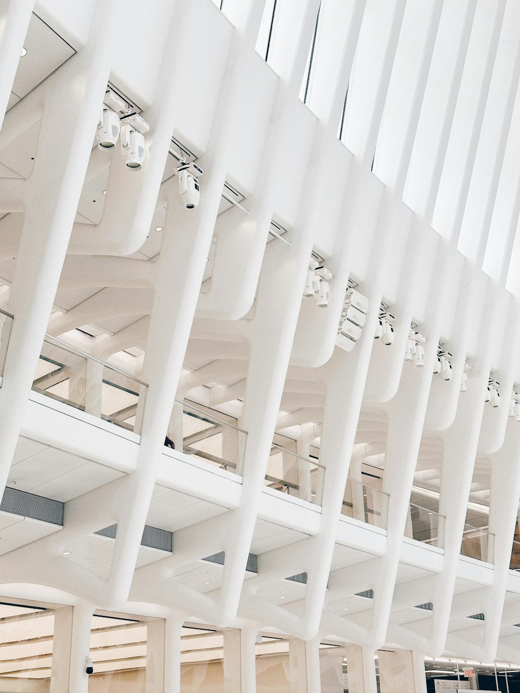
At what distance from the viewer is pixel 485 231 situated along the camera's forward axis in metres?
16.1

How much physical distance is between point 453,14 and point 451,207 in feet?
12.5

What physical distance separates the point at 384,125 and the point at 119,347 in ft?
25.8

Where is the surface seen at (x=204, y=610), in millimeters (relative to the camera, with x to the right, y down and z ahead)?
(-890, 4243, 12102)

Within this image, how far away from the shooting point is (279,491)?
1329 cm

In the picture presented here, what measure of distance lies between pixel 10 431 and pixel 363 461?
2164 cm

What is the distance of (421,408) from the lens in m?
15.3

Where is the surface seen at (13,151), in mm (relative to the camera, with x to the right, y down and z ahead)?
(-3654, -2901, 11180)

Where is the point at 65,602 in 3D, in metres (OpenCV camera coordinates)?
(-4.06, 5.34, 15.72)

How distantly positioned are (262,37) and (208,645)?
1481cm

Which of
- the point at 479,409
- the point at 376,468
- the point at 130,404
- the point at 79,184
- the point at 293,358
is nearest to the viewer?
the point at 79,184

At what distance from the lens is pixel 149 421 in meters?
10.1

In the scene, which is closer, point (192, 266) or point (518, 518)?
point (192, 266)

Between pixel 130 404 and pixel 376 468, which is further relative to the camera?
pixel 376 468

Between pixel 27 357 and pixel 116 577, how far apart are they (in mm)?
3459

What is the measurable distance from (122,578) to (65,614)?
6.92 meters

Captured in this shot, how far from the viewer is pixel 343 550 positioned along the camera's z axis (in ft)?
49.0

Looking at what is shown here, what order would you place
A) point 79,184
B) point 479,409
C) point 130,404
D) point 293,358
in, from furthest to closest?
point 479,409, point 293,358, point 130,404, point 79,184

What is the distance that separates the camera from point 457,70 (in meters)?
14.1

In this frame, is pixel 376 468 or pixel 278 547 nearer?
pixel 278 547

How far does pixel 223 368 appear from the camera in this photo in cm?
1900

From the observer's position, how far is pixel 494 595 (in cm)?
1828

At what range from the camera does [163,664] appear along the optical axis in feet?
57.6
